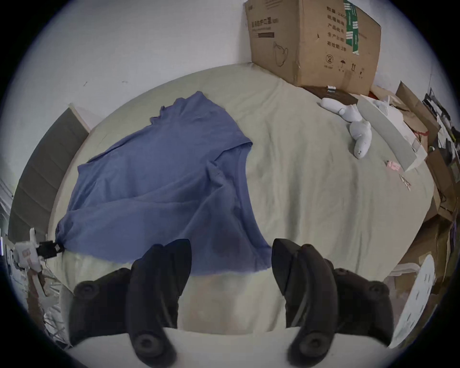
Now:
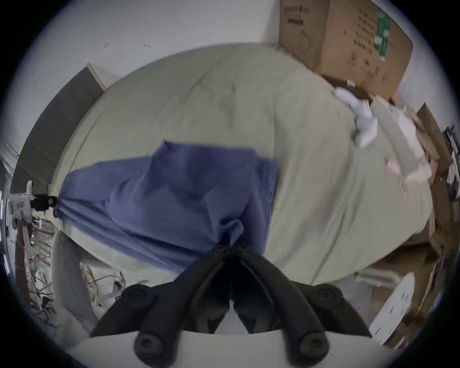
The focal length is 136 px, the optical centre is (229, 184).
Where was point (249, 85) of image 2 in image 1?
[238, 112]
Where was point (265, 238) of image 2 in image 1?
hidden
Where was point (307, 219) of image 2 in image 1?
[328, 251]
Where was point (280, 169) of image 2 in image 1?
[293, 205]
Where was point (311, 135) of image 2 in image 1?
[314, 158]
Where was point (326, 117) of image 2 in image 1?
[322, 134]
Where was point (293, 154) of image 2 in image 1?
[302, 184]
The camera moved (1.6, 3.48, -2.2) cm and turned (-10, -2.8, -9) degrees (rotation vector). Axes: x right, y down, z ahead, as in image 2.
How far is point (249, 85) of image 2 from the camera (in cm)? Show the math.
Same point in image 1: (238, 112)
Lens distortion: too large to triangulate
Depth: about 29.2 cm
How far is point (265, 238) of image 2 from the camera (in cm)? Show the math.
Same point in image 1: hidden, so can't triangulate
Depth: about 15.7 cm
